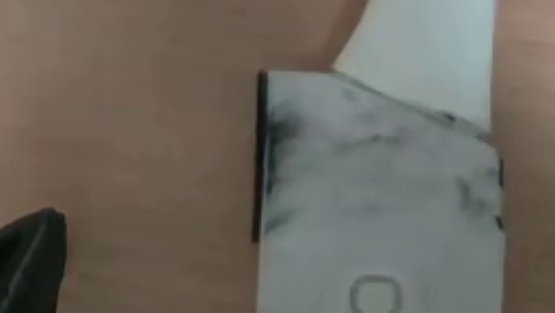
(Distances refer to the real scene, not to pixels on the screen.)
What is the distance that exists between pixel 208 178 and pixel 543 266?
0.080 m

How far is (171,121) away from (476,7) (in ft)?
0.235

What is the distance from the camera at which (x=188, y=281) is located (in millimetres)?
157

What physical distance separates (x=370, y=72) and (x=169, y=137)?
0.161 feet

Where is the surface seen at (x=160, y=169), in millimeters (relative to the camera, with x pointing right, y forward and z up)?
(-27, 163, -3)

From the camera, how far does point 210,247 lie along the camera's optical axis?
0.159 m

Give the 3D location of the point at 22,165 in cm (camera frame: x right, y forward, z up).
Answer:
(-5.8, 16.1, -0.2)

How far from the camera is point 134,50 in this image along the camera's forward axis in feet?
0.554

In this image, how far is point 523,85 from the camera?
0.551ft

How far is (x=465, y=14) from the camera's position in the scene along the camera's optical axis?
15.0 cm

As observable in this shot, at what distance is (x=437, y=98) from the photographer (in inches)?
5.65

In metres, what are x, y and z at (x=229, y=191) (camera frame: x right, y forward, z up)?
(-0.011, 0.162, -0.008)

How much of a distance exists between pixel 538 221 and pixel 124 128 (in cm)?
9.8

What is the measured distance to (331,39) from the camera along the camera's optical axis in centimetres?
17.0

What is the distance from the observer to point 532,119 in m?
0.167

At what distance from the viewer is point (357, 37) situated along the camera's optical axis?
15.4 centimetres
